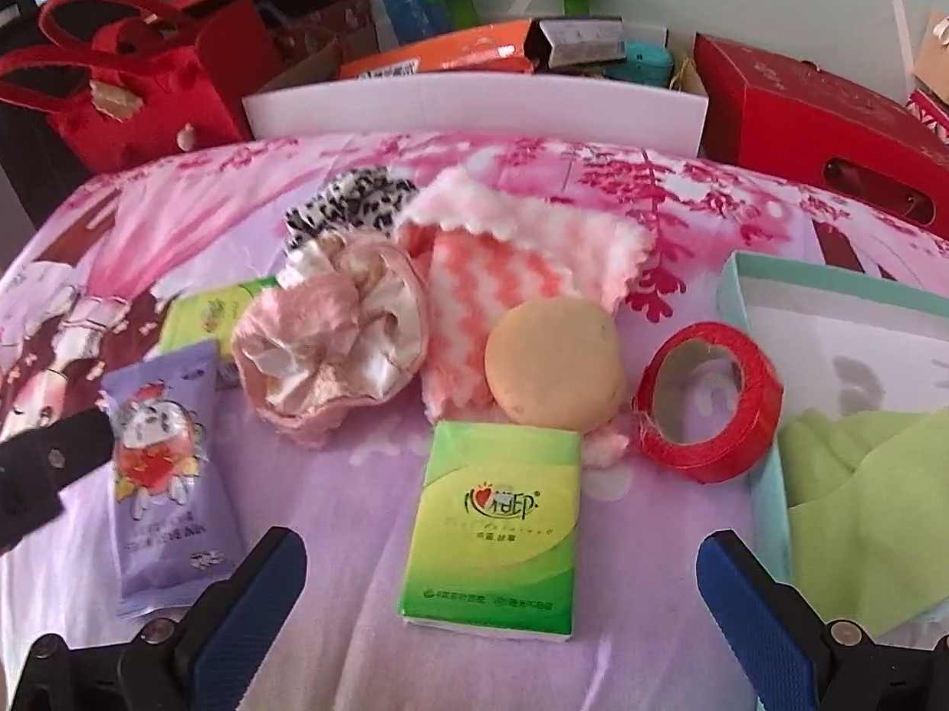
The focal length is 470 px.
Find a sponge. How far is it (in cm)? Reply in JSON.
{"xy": [555, 363], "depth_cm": 15.2}
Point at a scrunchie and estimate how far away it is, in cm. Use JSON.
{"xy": [336, 340], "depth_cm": 14.5}
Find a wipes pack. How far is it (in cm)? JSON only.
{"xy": [164, 466], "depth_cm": 14.0}
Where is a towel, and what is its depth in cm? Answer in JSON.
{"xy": [528, 252], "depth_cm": 17.7}
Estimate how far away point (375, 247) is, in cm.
15.1
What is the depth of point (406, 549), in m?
0.14
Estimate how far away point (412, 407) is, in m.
0.17
